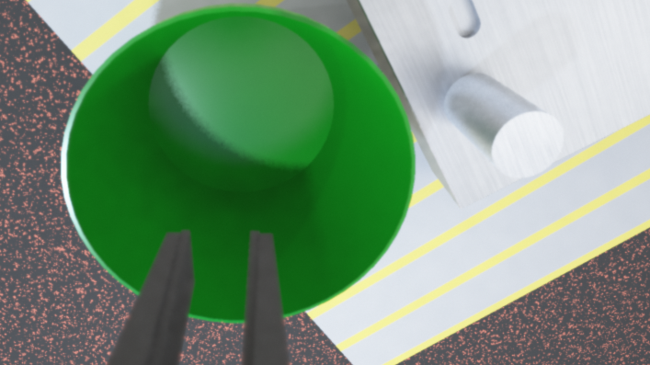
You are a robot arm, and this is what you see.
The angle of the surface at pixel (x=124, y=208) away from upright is 10 deg.
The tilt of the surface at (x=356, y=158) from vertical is 13 deg.
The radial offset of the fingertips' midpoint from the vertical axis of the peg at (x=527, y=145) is 4 inches.
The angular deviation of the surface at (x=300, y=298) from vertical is 4 deg.
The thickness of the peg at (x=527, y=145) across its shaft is 1 inch.
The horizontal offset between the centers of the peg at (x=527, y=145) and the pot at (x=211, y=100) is 3 inches.
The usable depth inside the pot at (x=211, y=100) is 3 inches.
